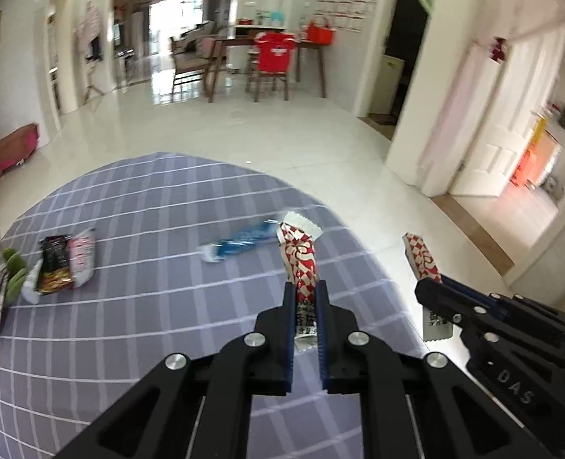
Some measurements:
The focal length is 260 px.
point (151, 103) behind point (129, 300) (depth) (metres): 2.2
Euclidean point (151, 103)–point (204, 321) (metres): 3.0
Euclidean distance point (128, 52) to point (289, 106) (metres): 3.4
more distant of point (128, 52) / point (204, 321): point (128, 52)
